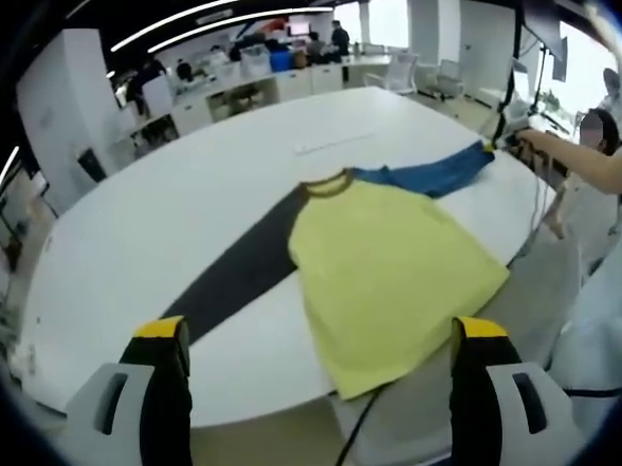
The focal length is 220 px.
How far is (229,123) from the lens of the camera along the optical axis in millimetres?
950

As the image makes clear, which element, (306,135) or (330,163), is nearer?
(330,163)

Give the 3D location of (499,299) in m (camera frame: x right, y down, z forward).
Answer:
(0.330, 0.122, 0.277)

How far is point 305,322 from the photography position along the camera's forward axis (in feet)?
1.042

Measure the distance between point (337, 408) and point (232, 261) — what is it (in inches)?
12.23

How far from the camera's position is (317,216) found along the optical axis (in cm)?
45.2

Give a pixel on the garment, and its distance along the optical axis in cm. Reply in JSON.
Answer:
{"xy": [388, 268], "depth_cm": 35.1}

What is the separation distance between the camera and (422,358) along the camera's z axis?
25.3 cm

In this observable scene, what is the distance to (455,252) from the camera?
35.5 cm

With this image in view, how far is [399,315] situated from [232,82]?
8.251 feet

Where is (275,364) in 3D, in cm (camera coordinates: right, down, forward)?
(-5.2, 18.7, 27.9)

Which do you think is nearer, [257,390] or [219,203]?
[257,390]

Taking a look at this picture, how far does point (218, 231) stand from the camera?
465 mm

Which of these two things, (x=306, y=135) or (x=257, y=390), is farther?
(x=306, y=135)

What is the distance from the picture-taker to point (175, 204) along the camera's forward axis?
56.1 centimetres

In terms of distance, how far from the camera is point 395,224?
0.416m

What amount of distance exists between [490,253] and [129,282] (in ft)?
2.594

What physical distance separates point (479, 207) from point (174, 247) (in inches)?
28.43
